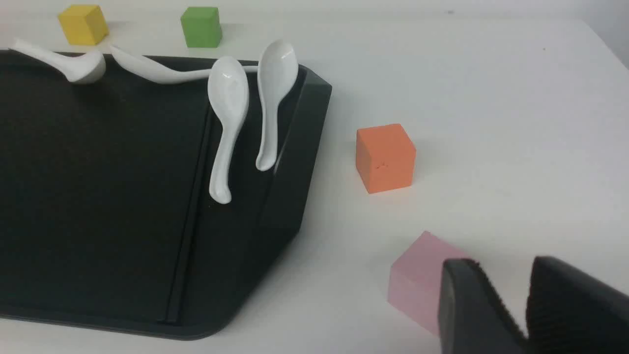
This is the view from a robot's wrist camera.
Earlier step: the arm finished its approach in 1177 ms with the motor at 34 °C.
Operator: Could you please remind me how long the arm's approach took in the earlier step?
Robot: The approach took 1177 ms.
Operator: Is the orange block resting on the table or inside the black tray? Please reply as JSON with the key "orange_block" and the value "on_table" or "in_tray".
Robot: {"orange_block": "on_table"}
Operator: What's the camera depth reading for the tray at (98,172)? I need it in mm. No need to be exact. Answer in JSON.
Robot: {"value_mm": 328}
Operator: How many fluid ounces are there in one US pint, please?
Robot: 16 fluid ounces
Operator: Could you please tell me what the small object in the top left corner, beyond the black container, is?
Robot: A yellow block
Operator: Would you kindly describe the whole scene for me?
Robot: A black tray with white spoons in it sits on the left side of a white table. Yellow, green, orange and pink blocks are spread around the table. Part of a dark gripper is visible at the lower right.
